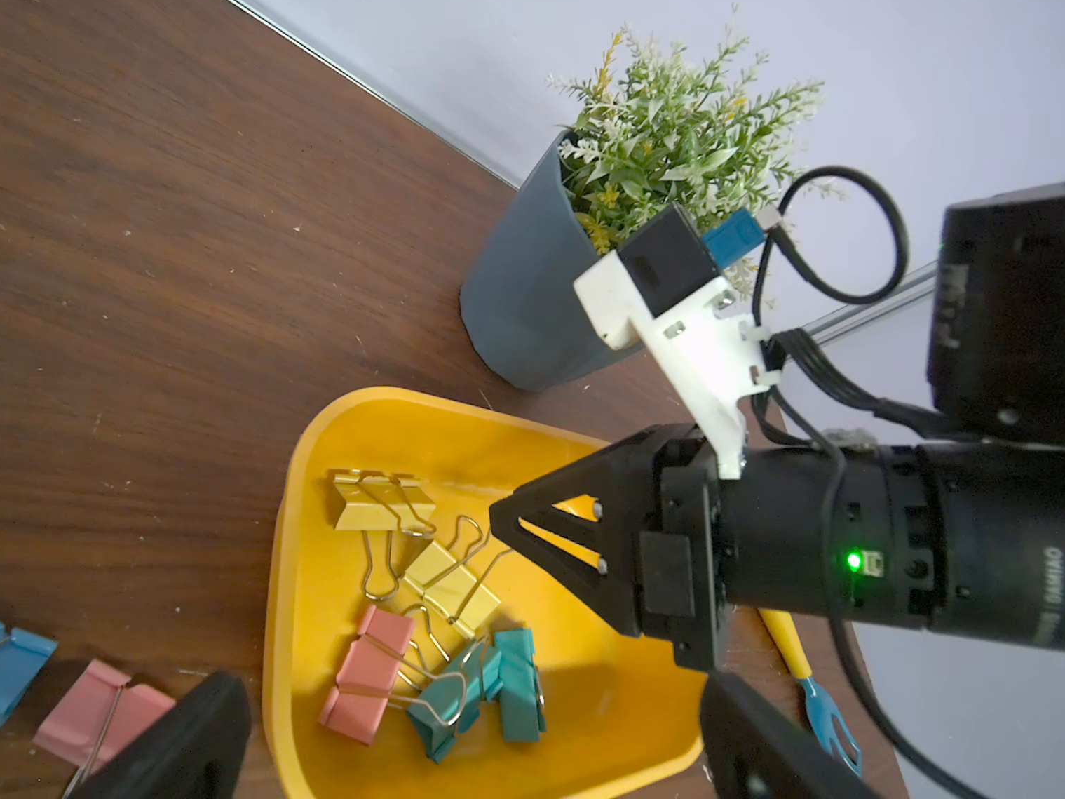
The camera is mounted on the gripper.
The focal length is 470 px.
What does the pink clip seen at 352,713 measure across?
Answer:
25 mm.
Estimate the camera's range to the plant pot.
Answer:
304 mm.
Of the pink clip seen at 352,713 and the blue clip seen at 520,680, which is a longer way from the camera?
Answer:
The blue clip.
